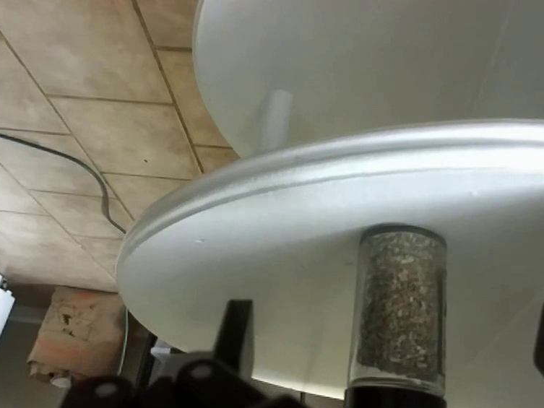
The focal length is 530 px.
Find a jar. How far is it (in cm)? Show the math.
Location: (402, 303)
Opposite edges: (353, 325), (444, 332)
Apparent span = √((444 − 353)² + (332 − 325)²) = 91 px
Physical span ≈ 4.1 cm
Depth = focal length × physical span ÷ apparent span = 530 × 4.1 ÷ 91 = 23.9 cm
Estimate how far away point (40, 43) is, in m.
1.091
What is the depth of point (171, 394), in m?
0.113
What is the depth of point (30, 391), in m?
2.855
